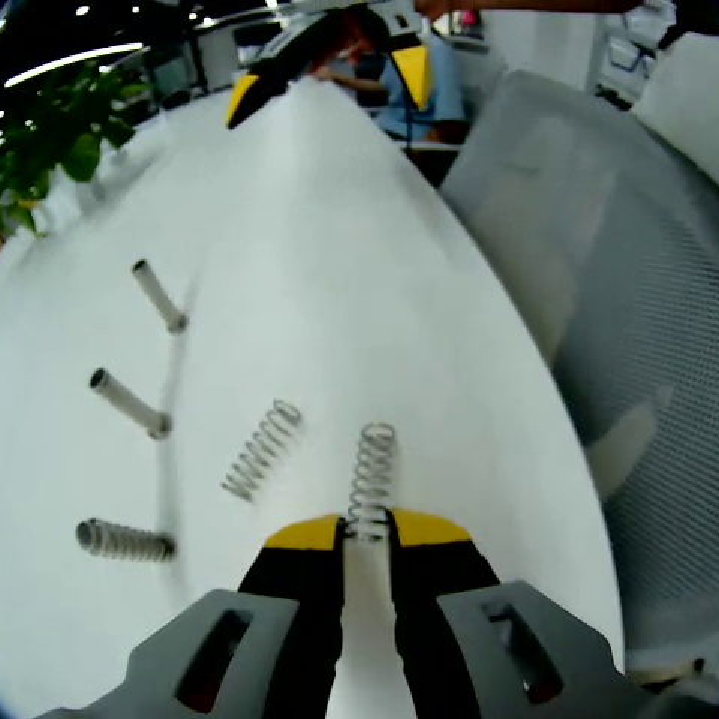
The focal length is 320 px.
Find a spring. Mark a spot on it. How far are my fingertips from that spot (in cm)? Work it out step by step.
Where the fingertips would meet: at (367, 515), depth ≈ 11.6 cm
Spring: at (375, 430), depth ≈ 15.3 cm
Forward = object depth - fingertip depth = 15.3 - 11.6 = 3.7 cm
Right of the fingertips ≈ 0.5 cm
Down from the fingertips ≈ -2.7 cm
Straight-line distance = √(forward² + right² + down²) = √(3.7² + 0.5² + (-2.7)²) = 4.6 cm
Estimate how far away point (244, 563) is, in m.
0.119
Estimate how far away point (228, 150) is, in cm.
39.2
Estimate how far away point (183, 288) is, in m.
0.217
